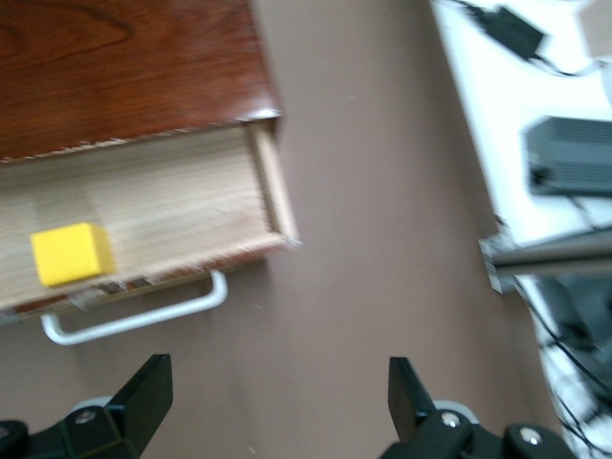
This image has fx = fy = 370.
how far point (95, 120) from point (142, 273)
[A] 7.1 cm [B] 14.2 cm
Answer: B
How much distance separates the camera from point (95, 120)?
[A] 49.6 cm [B] 20.9 cm [C] 13.5 cm [D] 32.2 cm
Answer: D
How much greater is the camera distance to point (40, 394) than to point (142, 273)?
[A] 45.1 cm [B] 12.8 cm [C] 6.9 cm [D] 24.1 cm
Answer: B
Which of the two, point (49, 298) or point (138, 159), is further from the camera?
[A] point (138, 159) [B] point (49, 298)
Answer: A
